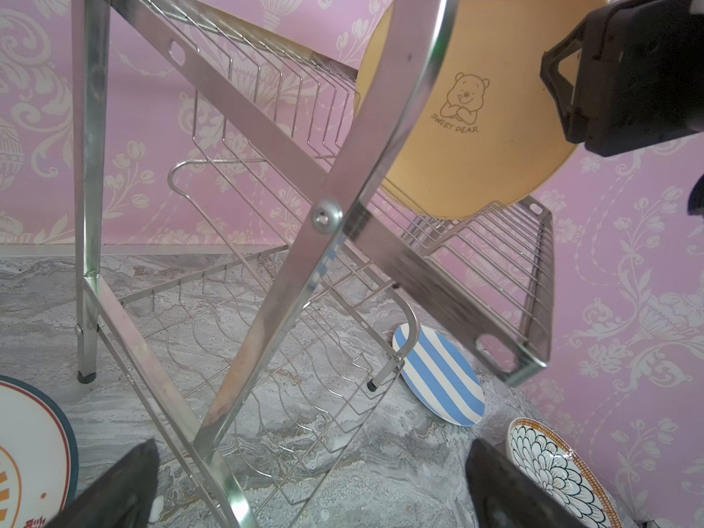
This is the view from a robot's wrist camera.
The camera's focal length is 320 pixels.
* **left or right from the fingertips to the dish rack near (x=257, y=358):** left
